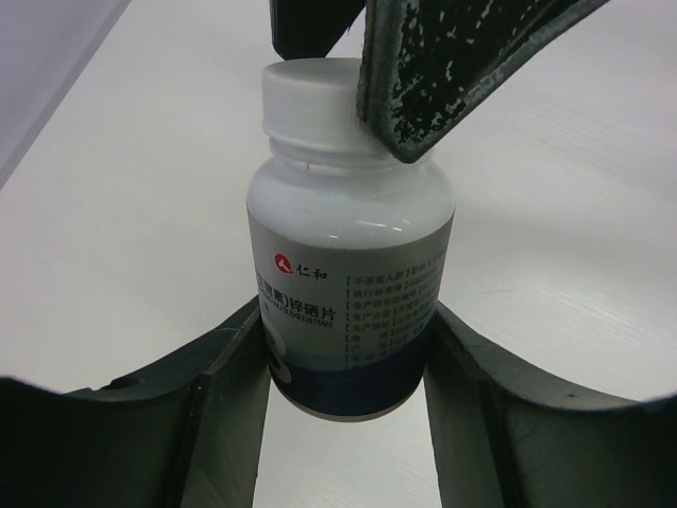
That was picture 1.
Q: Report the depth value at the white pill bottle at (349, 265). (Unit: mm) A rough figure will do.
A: Around 83 mm
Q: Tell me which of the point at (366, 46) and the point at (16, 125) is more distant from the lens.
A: The point at (16, 125)
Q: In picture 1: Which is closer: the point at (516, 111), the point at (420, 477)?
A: The point at (420, 477)
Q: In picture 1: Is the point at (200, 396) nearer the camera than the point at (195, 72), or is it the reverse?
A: The point at (200, 396)
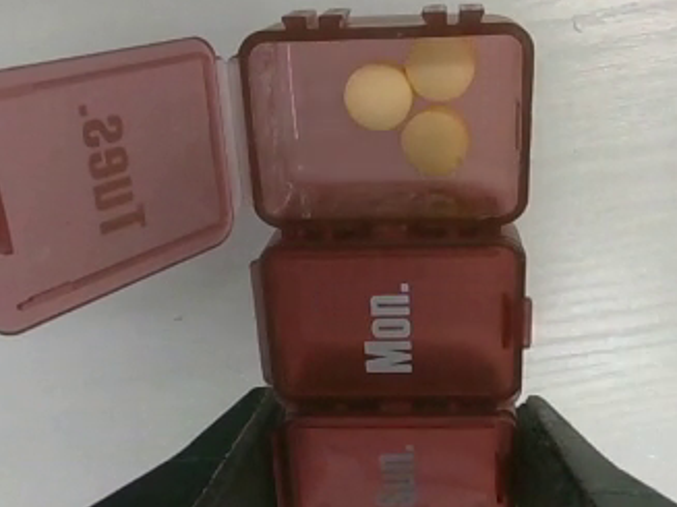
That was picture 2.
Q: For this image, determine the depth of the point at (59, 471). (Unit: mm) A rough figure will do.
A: Around 192 mm
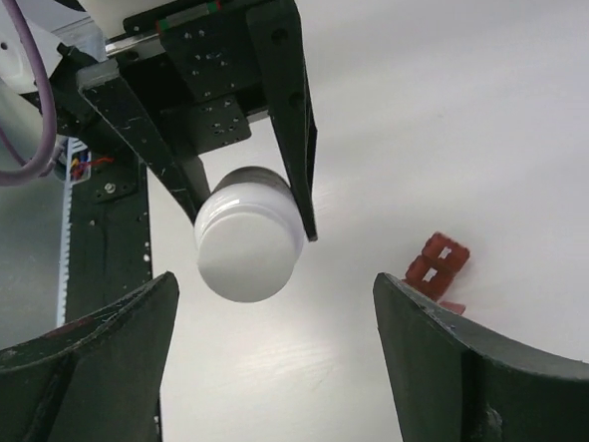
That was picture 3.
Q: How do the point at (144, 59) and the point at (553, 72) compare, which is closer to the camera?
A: The point at (144, 59)
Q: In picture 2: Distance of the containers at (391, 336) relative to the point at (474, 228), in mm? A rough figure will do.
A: Around 20 mm
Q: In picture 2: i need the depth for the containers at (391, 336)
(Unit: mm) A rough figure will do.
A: Around 117 mm
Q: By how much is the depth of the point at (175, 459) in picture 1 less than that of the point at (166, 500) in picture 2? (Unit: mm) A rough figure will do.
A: 29 mm
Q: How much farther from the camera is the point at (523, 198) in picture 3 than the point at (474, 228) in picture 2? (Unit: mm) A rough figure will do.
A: 296 mm
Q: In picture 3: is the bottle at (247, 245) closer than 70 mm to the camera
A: No
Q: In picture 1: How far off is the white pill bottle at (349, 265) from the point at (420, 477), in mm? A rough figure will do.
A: Around 334 mm
